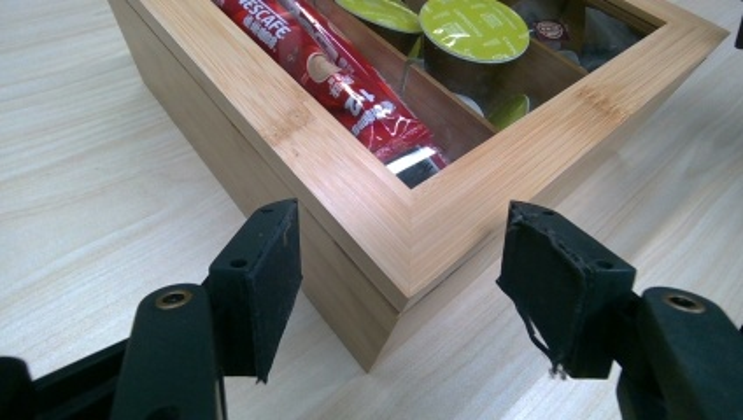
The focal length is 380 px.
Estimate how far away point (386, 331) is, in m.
0.122
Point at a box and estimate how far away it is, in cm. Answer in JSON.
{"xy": [395, 240], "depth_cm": 10.6}
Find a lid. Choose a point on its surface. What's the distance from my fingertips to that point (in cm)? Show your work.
Where the fingertips would meet: pixel (404, 235), depth ≈ 11.4 cm
Lid: pixel (474, 28), depth ≈ 17.6 cm
Forward = object depth - fingertip depth = 17.6 - 11.4 = 6.2 cm
Right of the fingertips ≈ 3.8 cm
Down from the fingertips ≈ -9.2 cm
Distance = √(forward² + right² + down²) = √(6.2² + 3.8² + (-9.2)²) = 11.7 cm
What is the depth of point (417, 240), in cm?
10.8
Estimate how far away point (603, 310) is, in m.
0.067
